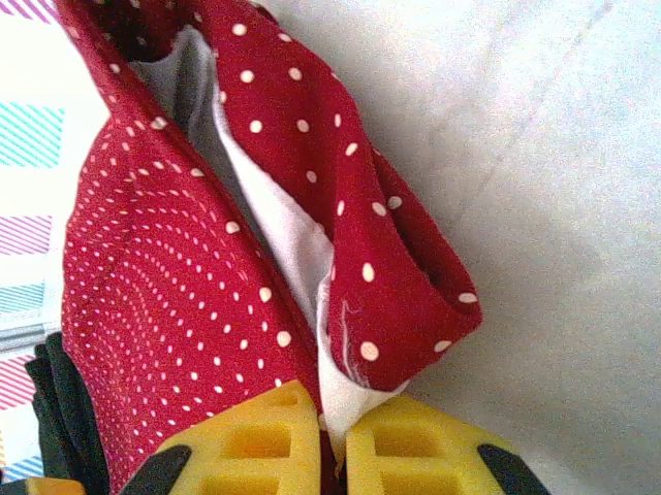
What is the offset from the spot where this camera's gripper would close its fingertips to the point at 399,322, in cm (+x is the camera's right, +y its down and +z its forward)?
(1.1, -2.3, -2.4)

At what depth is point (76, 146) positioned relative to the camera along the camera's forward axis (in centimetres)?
37.6

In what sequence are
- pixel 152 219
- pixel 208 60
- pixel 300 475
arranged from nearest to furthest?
1. pixel 300 475
2. pixel 208 60
3. pixel 152 219

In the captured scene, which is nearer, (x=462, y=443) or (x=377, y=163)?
(x=462, y=443)

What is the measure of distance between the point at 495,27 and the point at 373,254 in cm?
5.6

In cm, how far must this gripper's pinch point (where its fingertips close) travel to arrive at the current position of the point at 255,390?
6.2

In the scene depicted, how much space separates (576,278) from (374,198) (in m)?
0.04

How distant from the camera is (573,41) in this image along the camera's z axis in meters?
0.07

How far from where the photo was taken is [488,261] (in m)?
0.09

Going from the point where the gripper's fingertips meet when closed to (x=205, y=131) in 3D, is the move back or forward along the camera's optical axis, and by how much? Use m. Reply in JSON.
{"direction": "forward", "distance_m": 0.052}

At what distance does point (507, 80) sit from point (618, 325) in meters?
0.05

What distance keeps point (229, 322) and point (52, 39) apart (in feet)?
1.14

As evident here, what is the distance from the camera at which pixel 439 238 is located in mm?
81

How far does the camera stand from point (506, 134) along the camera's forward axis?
85 mm

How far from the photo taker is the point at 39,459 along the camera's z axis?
65.1cm

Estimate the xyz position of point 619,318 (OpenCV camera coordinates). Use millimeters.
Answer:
(53, 13, 73)

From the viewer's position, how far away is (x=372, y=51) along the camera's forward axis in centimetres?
10.9

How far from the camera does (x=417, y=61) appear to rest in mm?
99

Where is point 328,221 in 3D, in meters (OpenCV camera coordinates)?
(0.001, -0.007, 0.098)

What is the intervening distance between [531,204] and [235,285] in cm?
10.6

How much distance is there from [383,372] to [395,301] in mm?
13

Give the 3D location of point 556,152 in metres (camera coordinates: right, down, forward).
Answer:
(0.045, -0.019, 0.078)

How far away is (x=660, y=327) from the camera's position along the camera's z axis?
6.9 centimetres

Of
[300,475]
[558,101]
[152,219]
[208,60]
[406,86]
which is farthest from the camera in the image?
[152,219]

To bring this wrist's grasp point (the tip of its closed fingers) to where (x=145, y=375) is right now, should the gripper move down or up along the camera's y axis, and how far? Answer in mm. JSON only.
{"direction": "down", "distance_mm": 32}

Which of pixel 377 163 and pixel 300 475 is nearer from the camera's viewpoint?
pixel 300 475

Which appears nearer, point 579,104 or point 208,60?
point 579,104
